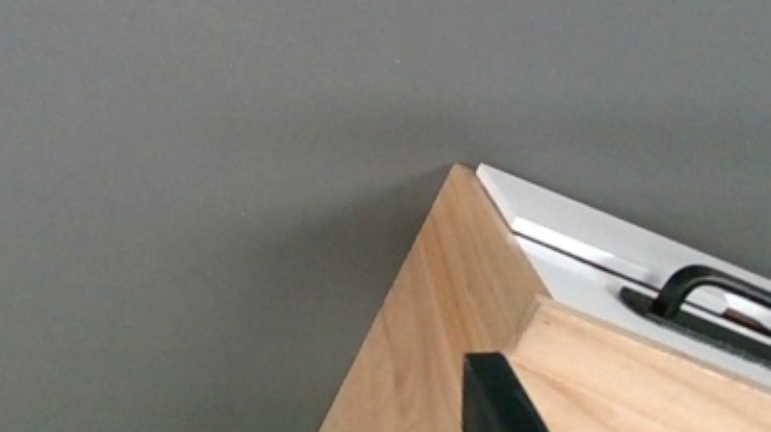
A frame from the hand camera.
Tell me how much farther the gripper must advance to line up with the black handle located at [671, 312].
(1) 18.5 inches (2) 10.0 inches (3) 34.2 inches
2
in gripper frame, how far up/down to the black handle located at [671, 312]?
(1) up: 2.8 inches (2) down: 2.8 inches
2
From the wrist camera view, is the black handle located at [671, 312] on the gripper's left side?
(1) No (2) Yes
1
